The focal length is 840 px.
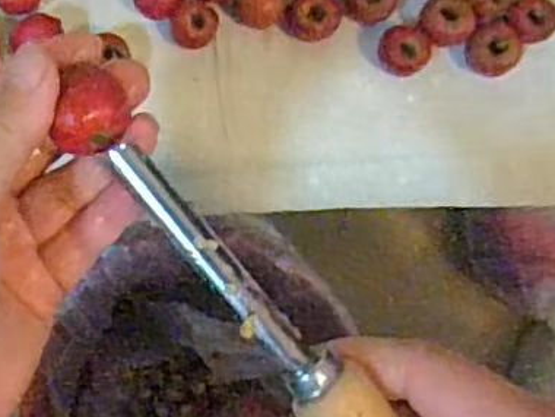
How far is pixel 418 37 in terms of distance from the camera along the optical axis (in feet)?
1.405

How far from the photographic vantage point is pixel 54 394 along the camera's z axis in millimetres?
500

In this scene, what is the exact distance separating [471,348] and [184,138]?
0.404 metres

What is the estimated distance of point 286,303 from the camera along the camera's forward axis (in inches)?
20.55

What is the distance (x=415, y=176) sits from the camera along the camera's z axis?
17.57 inches

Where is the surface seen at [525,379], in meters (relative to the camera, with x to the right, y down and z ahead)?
(0.192, 0.133, 0.719)

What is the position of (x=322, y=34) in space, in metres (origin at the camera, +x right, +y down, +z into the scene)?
(0.022, -0.088, 0.425)

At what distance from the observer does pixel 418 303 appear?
2.412 feet

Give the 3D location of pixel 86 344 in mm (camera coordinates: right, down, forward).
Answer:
(-115, 81, 502)

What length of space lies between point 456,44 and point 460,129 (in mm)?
43

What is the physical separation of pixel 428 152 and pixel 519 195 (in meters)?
0.052

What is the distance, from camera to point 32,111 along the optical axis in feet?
0.732

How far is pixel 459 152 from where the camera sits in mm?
447

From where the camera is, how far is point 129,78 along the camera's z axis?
0.249 m

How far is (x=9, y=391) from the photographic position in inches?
9.58
